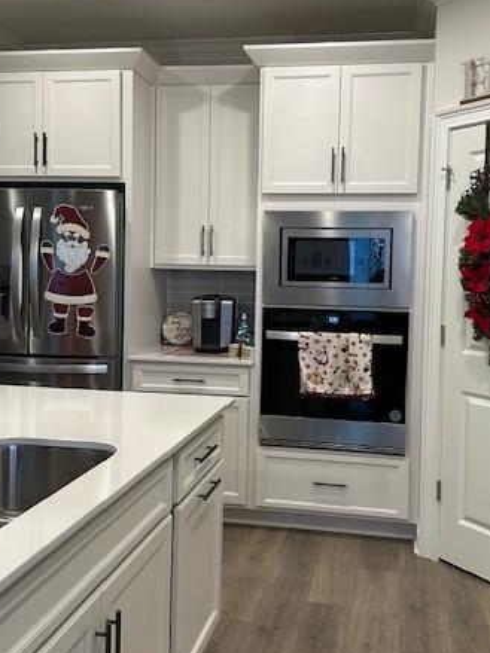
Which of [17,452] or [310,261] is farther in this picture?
[310,261]

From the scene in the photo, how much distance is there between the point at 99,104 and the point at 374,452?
2309 mm

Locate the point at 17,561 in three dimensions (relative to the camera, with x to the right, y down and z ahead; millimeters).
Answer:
(-350, 361, 1049)

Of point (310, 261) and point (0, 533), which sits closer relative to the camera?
point (0, 533)

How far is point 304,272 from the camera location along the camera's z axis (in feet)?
10.8

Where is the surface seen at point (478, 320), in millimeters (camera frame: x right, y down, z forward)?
(1003, -26, 2736)

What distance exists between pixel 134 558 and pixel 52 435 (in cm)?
41

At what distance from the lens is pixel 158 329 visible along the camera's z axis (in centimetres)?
396

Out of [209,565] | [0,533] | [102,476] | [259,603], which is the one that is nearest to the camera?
[0,533]

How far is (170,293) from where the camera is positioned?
4114 millimetres

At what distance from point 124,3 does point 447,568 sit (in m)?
3.27

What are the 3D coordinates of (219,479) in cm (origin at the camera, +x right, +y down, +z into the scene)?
(-8, 51, 220)

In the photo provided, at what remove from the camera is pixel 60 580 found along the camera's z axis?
121 centimetres

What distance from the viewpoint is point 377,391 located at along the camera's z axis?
324cm

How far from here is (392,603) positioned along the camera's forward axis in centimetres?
272

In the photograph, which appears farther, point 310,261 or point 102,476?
point 310,261

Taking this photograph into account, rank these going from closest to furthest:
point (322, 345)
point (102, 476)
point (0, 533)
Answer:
point (0, 533) < point (102, 476) < point (322, 345)

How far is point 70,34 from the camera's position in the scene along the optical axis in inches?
155

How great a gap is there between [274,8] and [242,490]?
8.35 feet

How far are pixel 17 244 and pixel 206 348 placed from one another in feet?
3.70

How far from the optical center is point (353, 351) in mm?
3212

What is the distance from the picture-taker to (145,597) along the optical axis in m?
1.63

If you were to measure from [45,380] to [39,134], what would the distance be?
1.32 metres
